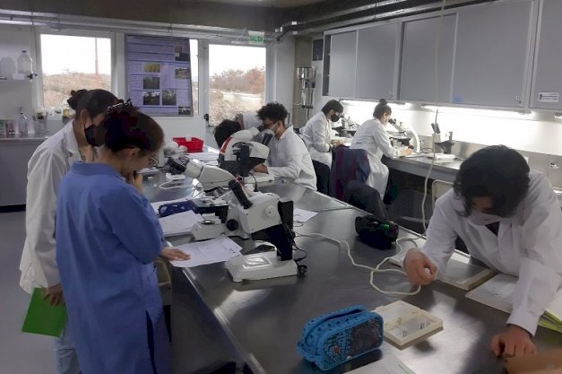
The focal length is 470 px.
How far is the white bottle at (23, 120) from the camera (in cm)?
543.8
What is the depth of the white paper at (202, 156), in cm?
428.1
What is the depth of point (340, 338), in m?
1.166
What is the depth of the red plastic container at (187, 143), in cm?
470.7
